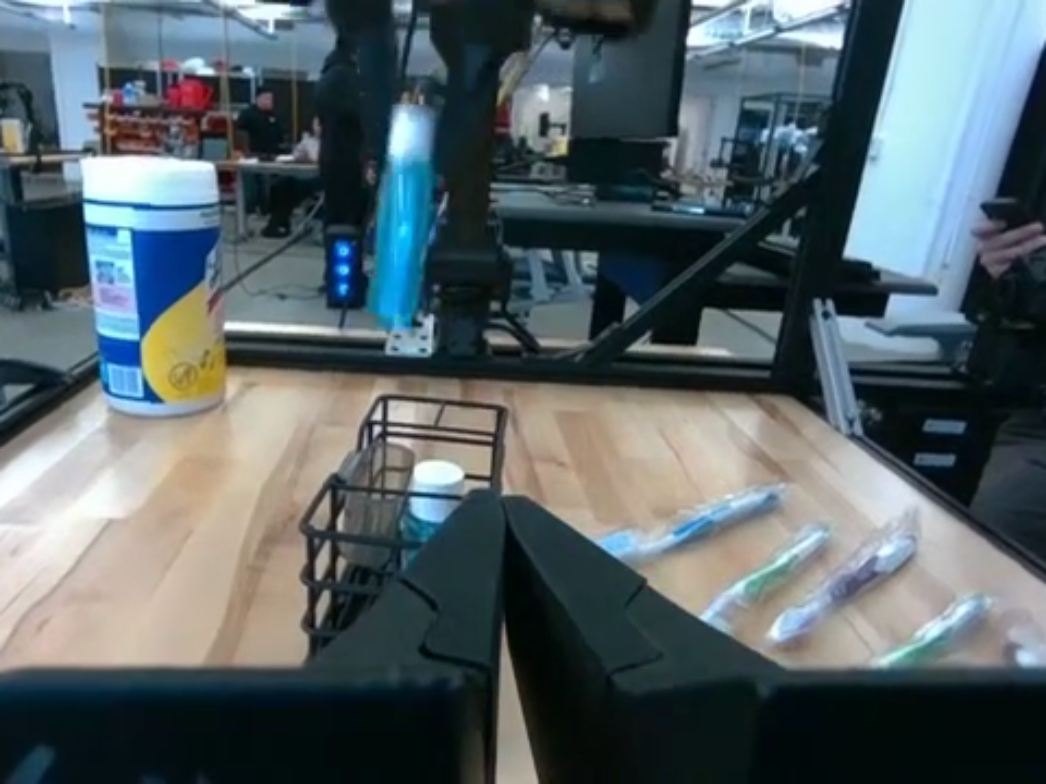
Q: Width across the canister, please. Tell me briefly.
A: The canister: about 10.1 cm.
